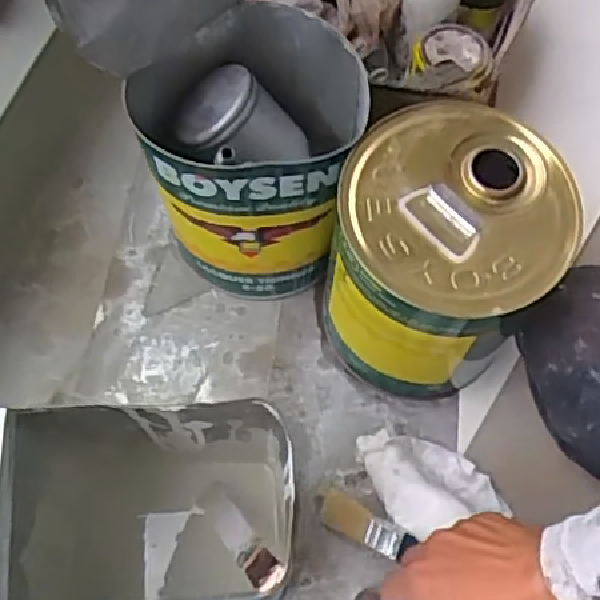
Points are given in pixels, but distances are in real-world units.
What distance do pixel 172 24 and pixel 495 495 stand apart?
1.458ft

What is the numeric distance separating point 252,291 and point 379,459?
18.4cm

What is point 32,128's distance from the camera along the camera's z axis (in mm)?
713

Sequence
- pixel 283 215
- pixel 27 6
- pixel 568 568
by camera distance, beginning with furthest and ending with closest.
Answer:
pixel 27 6
pixel 283 215
pixel 568 568

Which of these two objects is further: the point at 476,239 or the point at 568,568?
the point at 476,239

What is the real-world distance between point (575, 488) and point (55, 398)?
43.8 cm

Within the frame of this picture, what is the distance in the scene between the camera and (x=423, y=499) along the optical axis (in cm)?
60.3

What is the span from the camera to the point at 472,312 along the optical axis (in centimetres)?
50.3

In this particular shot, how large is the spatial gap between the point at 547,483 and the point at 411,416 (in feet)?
0.398

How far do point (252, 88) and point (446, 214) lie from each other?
188 mm

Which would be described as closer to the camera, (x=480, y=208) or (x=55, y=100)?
(x=480, y=208)

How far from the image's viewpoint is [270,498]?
604mm

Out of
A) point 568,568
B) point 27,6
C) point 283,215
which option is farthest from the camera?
point 27,6

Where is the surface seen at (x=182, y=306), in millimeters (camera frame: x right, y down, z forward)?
(-105, 5, 707)

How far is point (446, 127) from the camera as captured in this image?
545mm

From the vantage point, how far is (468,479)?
2.115 ft

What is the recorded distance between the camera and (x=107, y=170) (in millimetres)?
746

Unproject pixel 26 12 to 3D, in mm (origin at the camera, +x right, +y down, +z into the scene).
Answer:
(-237, -249, 680)

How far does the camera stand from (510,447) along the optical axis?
2.130ft

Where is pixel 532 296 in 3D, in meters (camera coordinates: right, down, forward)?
(0.148, -0.002, 0.499)

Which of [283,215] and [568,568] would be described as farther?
[283,215]

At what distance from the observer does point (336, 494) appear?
25.37 inches

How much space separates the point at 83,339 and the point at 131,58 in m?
0.271
